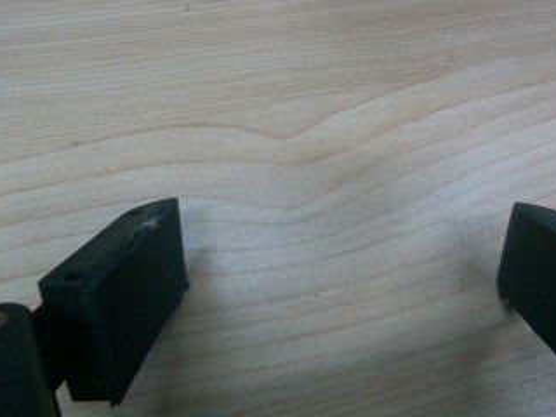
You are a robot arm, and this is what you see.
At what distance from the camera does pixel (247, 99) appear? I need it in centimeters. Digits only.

13

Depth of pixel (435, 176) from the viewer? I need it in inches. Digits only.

4

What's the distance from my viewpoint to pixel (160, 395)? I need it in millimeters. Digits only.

91

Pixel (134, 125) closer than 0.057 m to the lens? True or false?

False.

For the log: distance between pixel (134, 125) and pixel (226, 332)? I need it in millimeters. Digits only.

74

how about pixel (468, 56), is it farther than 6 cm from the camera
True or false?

True.

